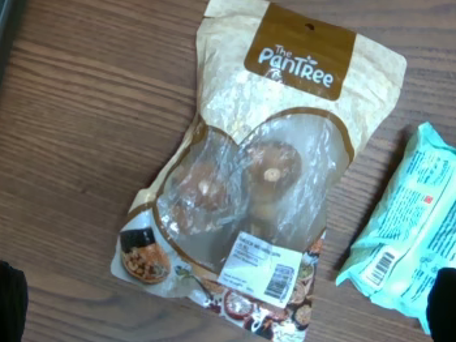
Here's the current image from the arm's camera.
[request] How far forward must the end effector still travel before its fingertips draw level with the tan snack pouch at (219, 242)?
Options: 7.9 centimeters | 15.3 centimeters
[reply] 15.3 centimeters
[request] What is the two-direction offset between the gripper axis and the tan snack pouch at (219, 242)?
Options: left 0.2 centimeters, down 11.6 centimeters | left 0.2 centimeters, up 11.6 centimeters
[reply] left 0.2 centimeters, down 11.6 centimeters
